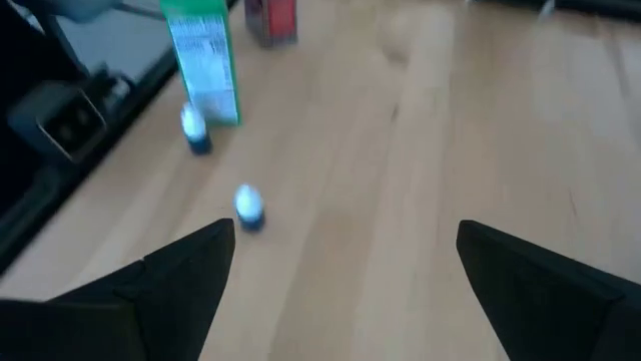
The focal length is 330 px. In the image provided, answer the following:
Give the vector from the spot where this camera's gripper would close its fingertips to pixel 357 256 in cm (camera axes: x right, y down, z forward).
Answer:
(1.8, 3.9, 13.2)

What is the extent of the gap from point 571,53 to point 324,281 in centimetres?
42.2

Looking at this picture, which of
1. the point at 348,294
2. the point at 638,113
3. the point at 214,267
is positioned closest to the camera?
the point at 214,267

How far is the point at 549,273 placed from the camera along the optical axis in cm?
7.0

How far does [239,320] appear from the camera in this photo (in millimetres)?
212

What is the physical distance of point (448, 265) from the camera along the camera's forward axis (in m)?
0.241

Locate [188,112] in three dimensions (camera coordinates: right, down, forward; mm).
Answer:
(-101, -51, 252)

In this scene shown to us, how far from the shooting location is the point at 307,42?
0.385 m

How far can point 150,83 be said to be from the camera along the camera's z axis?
0.329m

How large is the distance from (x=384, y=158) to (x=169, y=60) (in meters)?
0.253

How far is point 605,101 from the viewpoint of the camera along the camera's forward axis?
35.4cm

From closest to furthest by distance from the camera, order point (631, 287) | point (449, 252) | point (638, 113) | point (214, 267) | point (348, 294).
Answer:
point (631, 287)
point (214, 267)
point (348, 294)
point (449, 252)
point (638, 113)

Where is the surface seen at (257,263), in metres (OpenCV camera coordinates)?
(-0.043, 0.061, 0.234)

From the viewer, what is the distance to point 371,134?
1.012ft

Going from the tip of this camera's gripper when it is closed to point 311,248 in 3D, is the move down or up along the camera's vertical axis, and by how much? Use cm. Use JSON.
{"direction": "down", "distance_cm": 3.3}

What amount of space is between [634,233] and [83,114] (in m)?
0.454

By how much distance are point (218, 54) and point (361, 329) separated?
0.712 ft

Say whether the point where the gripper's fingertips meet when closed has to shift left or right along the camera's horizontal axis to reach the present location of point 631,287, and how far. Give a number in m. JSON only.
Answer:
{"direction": "right", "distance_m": 0.051}

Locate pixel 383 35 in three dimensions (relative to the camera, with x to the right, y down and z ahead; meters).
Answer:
(0.080, -0.176, 0.401)

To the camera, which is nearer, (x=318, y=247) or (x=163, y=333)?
(x=163, y=333)

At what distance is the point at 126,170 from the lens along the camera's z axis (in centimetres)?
27.2

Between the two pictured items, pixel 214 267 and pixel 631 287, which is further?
pixel 214 267

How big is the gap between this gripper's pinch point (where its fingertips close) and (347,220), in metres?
0.149

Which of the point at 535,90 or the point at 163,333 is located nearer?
the point at 163,333

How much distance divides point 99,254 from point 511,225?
31.5 cm

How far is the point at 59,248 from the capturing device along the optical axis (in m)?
0.232

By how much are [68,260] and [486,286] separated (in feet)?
0.863
